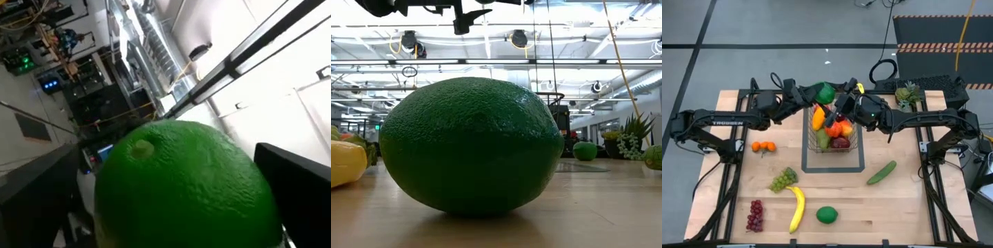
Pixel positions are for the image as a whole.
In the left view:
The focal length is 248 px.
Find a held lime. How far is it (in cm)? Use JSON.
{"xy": [185, 183], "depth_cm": 7.3}
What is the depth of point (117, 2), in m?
5.11
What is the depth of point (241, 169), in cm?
7.7
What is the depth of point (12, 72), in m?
4.19
